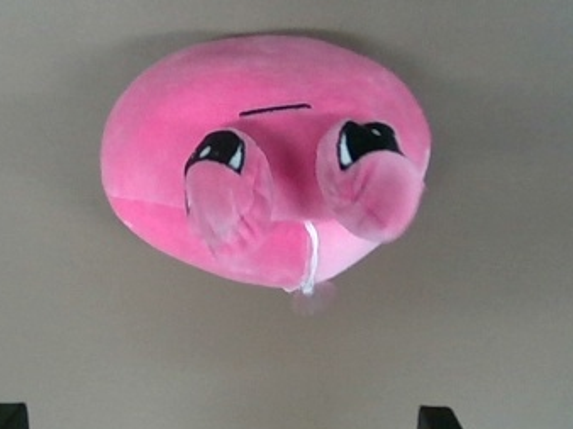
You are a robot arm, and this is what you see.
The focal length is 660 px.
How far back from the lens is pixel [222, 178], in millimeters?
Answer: ~264 millimeters
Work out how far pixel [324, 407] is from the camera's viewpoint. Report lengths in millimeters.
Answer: ~563 millimeters
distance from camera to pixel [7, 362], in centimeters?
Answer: ~51.4 centimeters
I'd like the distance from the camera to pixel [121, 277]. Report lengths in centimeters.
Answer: ~49.1 centimeters
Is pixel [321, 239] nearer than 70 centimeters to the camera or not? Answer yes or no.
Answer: yes
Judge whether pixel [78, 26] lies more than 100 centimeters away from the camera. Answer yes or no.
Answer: no
